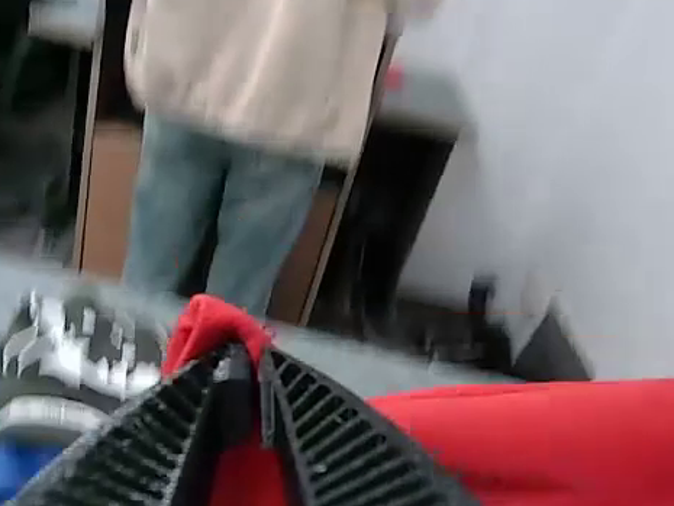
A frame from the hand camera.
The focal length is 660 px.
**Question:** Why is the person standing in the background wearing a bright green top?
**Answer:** The person's top is not green; it is cream or beige.

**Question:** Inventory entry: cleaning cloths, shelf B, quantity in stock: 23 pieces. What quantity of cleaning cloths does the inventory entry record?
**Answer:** 23 pieces.

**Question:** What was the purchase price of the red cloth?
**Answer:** The photo cannot show that.

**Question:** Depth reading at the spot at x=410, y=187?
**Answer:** 1.75 m

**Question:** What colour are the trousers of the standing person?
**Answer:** Faded blue.

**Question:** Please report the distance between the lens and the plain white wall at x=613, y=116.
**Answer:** 1.60 m

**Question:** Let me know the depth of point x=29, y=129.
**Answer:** 1.93 m

